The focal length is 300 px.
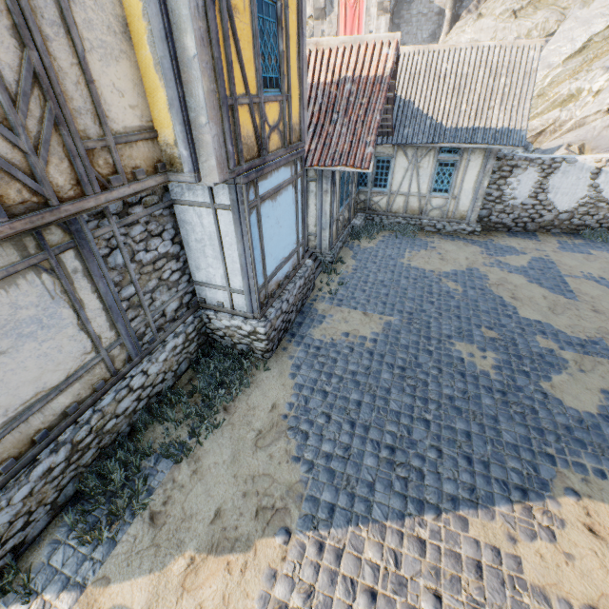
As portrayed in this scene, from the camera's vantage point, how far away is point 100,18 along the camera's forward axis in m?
3.49

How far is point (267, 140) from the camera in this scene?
5.84 meters

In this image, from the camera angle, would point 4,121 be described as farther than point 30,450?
No

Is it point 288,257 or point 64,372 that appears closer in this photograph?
point 64,372

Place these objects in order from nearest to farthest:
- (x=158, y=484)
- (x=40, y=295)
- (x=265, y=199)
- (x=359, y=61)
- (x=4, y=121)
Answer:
(x=4, y=121) < (x=40, y=295) < (x=158, y=484) < (x=265, y=199) < (x=359, y=61)

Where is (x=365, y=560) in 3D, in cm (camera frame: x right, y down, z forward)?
(82, 343, 408)

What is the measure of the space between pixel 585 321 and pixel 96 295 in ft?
37.0

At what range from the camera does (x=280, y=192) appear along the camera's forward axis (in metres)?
6.61

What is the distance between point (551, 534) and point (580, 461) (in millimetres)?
1555

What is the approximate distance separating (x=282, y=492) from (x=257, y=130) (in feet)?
19.9

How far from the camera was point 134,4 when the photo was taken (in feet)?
12.0

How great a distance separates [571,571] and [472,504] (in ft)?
3.99

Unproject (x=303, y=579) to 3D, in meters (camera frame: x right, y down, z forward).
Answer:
(-0.02, 3.55, 3.94)

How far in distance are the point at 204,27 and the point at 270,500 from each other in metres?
6.60

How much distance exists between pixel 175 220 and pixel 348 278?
583 centimetres

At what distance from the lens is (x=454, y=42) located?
34750 mm

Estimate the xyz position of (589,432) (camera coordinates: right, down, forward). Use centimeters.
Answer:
(518, 233, 554)

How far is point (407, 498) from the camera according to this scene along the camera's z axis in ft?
15.4

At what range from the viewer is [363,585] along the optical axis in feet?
12.7

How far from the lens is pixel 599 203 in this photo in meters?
12.2

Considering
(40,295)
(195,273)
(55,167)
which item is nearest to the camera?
(55,167)

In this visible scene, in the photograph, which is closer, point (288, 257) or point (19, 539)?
point (19, 539)

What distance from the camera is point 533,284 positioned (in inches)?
380
